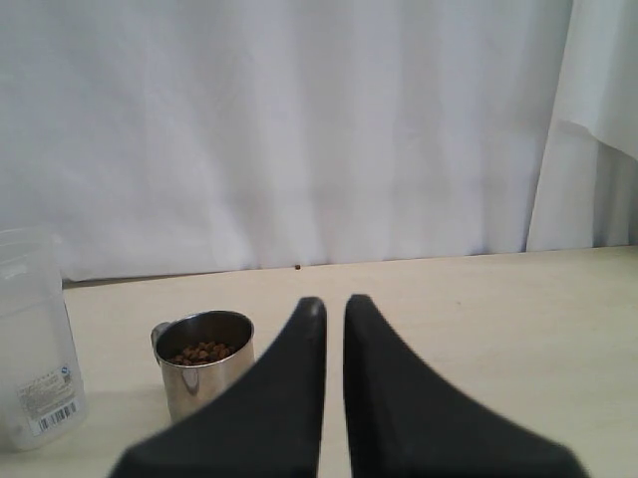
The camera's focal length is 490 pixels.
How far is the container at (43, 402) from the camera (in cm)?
41.6
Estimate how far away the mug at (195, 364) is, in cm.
38.6
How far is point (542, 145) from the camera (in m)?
0.704
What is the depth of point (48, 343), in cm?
40.0
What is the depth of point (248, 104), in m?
0.645
